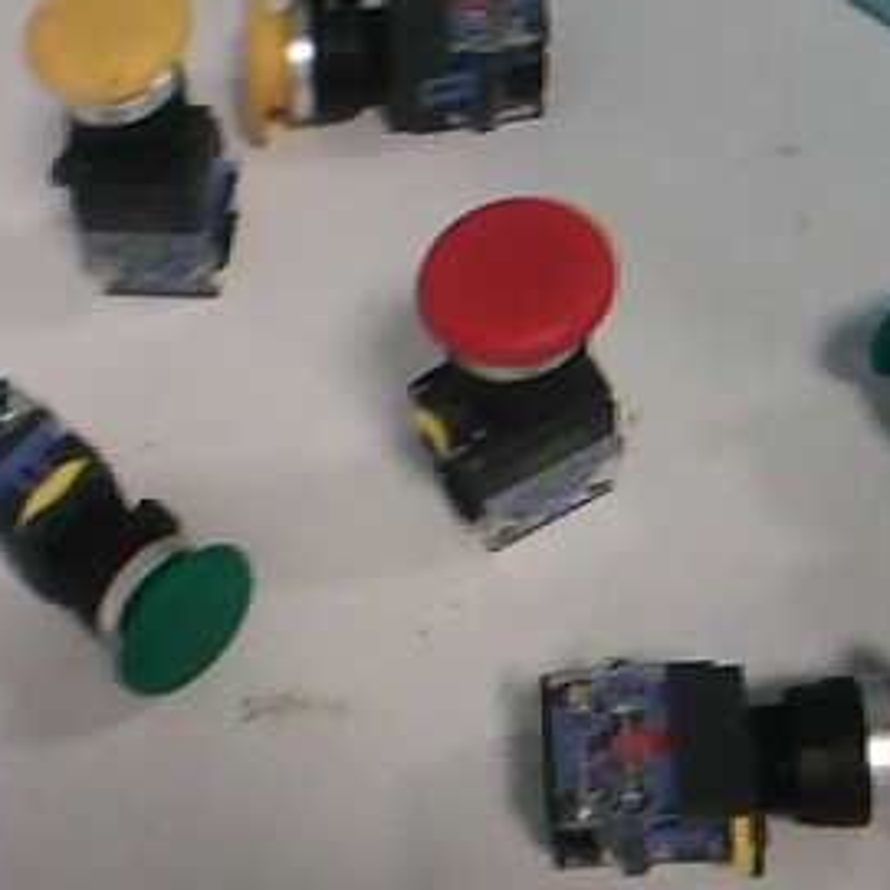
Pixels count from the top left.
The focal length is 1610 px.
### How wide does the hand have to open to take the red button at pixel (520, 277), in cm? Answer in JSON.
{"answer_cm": 3.7}

